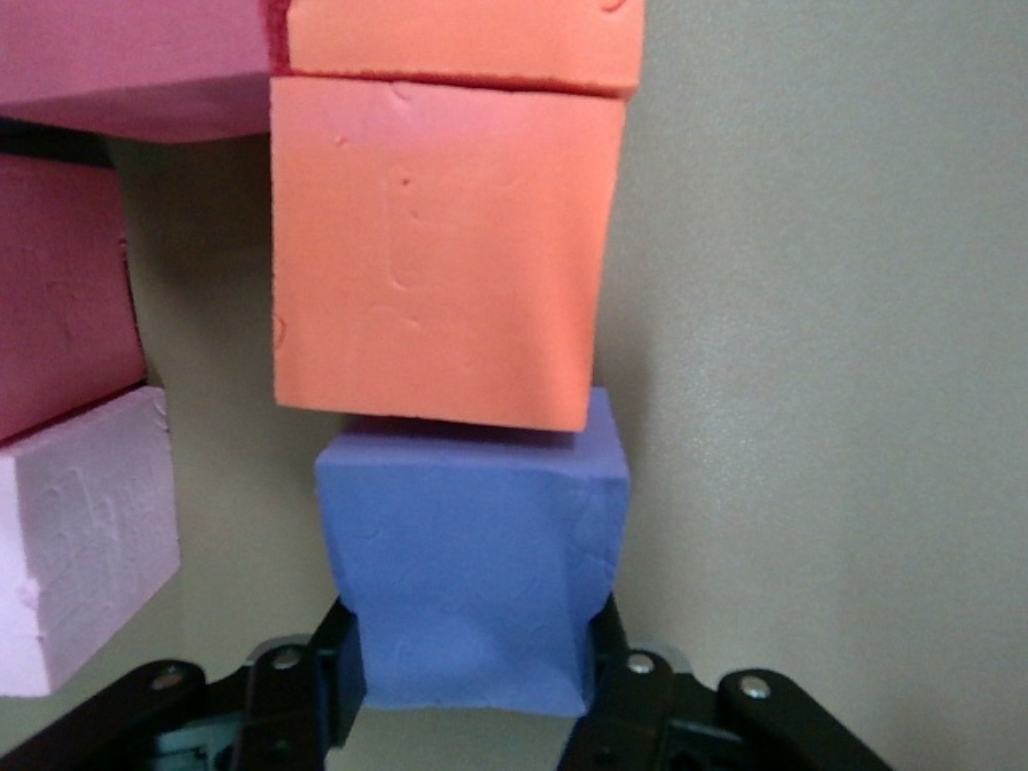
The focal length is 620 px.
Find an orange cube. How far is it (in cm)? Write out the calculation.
Pixel: (444, 209)
Edge pixels: (423, 417), (449, 87)
Size in the image = sqrt((449 - 423)**2 + (417 - 87)**2) = 331 px
Physical size ~ 5.6 cm
Depth = focal length * physical size / size in the image = 620 * 5.6 / 331 = 10.5 cm
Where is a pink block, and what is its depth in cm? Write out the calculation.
Pixel: (69, 338)
Edge pixels: (72, 166), (72, 410)
Size in the image = 410 - 166 = 244 px
Physical size ~ 6.1 cm
Depth = focal length * physical size / size in the image = 620 * 6.1 / 244 = 15.5 cm
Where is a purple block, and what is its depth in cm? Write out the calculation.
Pixel: (473, 537)
Edge pixels: (338, 582), (618, 547)
Size in the image = sqrt((618 - 338)**2 + (582 - 547)**2) = 282 px
Physical size ~ 5.9 cm
Depth = focal length * physical size / size in the image = 620 * 5.9 / 282 = 13.0 cm
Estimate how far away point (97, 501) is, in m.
0.16
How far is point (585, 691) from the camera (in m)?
0.14
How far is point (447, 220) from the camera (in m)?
0.11
